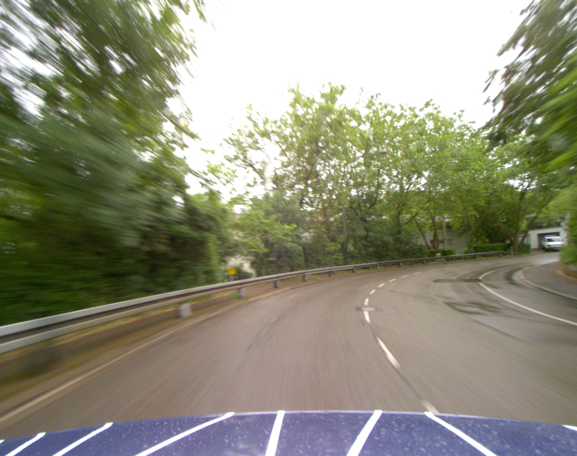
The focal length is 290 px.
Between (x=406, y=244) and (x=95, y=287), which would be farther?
(x=406, y=244)

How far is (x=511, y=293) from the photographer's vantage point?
11421mm

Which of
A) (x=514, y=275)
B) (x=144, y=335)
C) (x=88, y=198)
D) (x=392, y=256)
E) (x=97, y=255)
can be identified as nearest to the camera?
(x=88, y=198)

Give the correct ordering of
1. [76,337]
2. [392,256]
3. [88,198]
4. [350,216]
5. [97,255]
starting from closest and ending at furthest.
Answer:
[76,337]
[88,198]
[97,255]
[350,216]
[392,256]

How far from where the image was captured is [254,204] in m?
23.9

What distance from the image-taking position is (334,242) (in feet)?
88.7

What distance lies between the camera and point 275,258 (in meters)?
20.8

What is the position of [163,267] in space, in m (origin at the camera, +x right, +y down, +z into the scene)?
(-5.13, 1.61, 11.49)

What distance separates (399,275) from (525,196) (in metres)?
27.9

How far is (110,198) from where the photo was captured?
5647mm

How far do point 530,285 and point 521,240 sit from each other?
42.4m

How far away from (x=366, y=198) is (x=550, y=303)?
23228 mm

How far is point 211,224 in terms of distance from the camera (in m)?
11.6

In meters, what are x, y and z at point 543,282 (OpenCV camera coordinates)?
(11.49, 2.50, 13.06)

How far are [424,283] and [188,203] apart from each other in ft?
42.1

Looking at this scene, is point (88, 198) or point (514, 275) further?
point (514, 275)

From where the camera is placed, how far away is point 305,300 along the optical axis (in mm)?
11467

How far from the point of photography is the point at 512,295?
10994 millimetres

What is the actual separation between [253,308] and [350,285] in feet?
26.7

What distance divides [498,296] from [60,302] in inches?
573

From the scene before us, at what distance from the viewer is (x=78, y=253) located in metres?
9.06

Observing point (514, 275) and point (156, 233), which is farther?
point (514, 275)

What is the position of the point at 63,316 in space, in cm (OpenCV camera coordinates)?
(-594, 232, 717)
